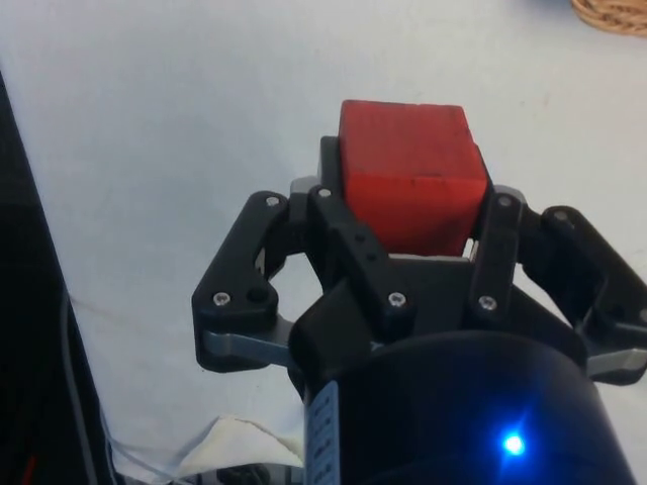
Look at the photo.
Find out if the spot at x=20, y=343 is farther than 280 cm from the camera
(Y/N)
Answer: N
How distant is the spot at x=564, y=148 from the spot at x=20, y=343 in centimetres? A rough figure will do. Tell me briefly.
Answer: Measured point to point, the spot at x=20, y=343 and the spot at x=564, y=148 are 100 cm apart.
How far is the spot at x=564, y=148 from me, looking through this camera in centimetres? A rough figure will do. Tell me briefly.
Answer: The spot at x=564, y=148 sits 50 cm from the camera.
